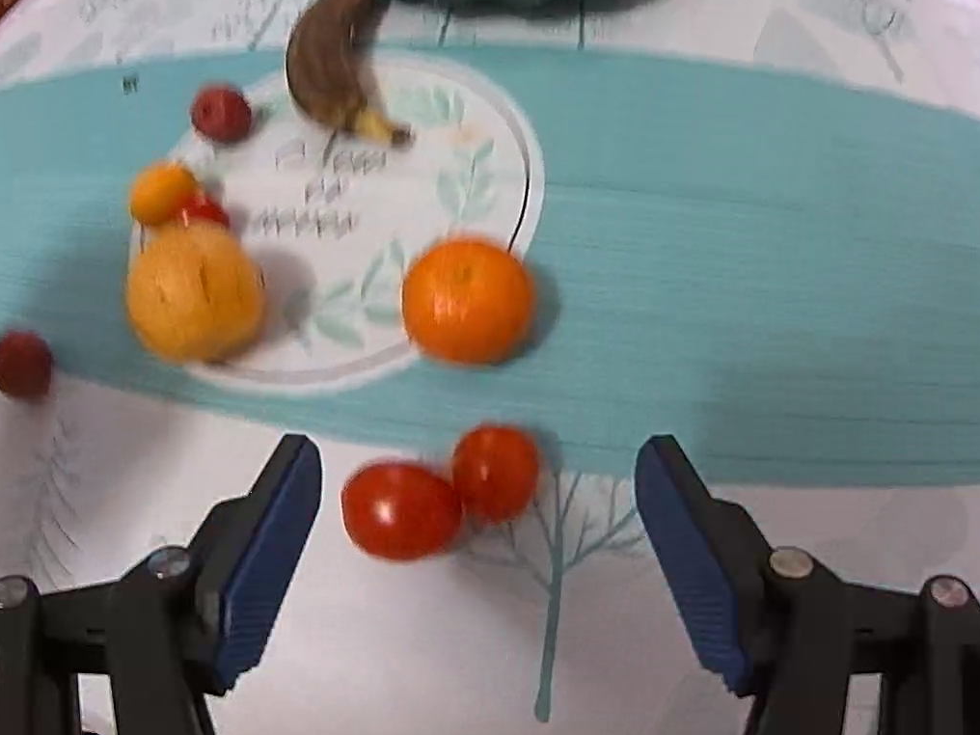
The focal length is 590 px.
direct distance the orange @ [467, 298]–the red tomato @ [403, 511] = 0.070m.
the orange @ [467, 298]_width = 0.044m.
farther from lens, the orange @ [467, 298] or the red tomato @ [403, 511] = The orange.
